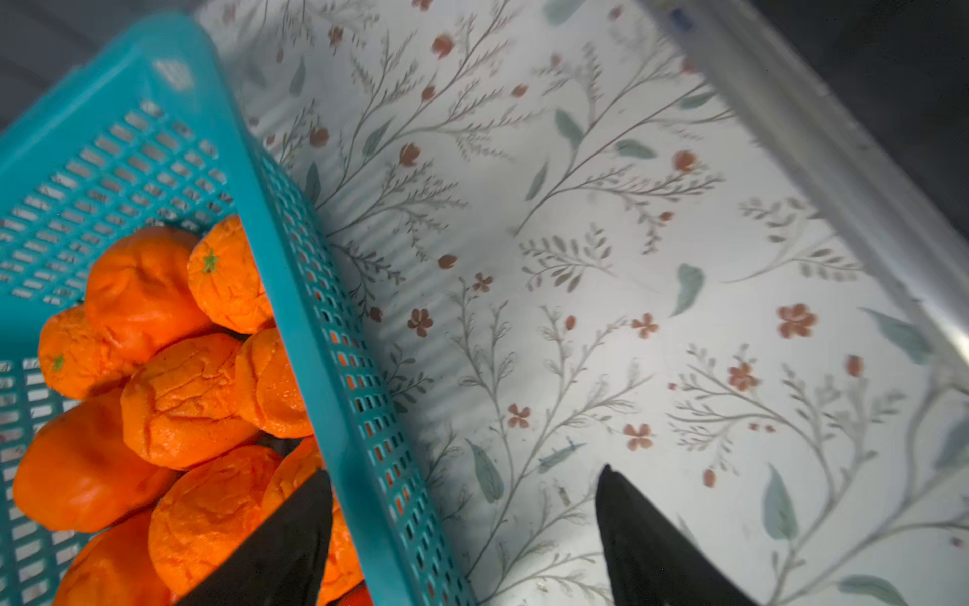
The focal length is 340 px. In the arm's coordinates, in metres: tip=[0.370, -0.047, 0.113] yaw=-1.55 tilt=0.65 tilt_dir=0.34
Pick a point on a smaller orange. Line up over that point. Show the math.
Smaller orange: pixel (270, 400)
Going straight down, the gripper lands at: (513, 420)
Error right in the picture ≈ -0.107 m
Error up in the picture ≈ 0.014 m
Picture right, in the arm's axes = (cos(yaw), sin(yaw)) = (cos(-1.55), sin(-1.55)) = (0.021, -1.000)
Picture up, in the arm's axes = (-sin(yaw), cos(yaw)) = (1.000, 0.021)
Move = error right × picture right + error up × picture up = -0.107 × (0.021, -1.000) + 0.014 × (1.000, 0.021) = (0.012, 0.107) m
New position = tip + move = (0.370, -0.047) + (0.012, 0.107) = (0.382, 0.060) m
Distance to move = √(0.012² + 0.107²) = 0.108 m
Already lined up (within 0.02 m)? 0.108 ≥ 0.02, so no
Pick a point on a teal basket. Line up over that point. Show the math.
Teal basket: pixel (132, 150)
Going straight down, the gripper lands at: (513, 420)
Error right in the picture ≈ -0.202 m
Error up in the picture ≈ 0.139 m
Picture right, in the arm's axes = (cos(yaw), sin(yaw)) = (cos(-1.55), sin(-1.55)) = (0.021, -1.000)
Picture up, in the arm's axes = (-sin(yaw), cos(yaw)) = (1.000, 0.021)
Move = error right × picture right + error up × picture up = -0.202 × (0.021, -1.000) + 0.139 × (1.000, 0.021) = (0.135, 0.205) m
New position = tip + move = (0.370, -0.047) + (0.135, 0.205) = (0.505, 0.158) m
Distance to move = √(0.135² + 0.205²) = 0.245 m
Already lined up (within 0.02 m)? 0.245 ≥ 0.02, so no
